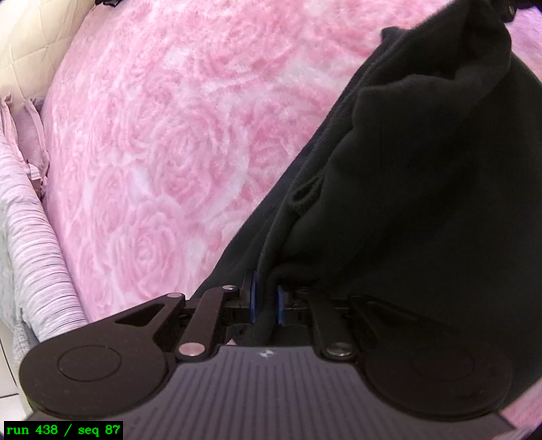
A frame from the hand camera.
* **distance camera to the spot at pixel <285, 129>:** 19cm.
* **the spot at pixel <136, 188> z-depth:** 27cm.
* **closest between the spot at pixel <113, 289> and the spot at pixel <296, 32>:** The spot at pixel <296, 32>.
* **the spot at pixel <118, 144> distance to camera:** 29cm.
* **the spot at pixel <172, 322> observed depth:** 8cm.
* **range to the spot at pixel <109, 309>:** 31cm.
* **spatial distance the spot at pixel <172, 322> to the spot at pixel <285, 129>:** 16cm.
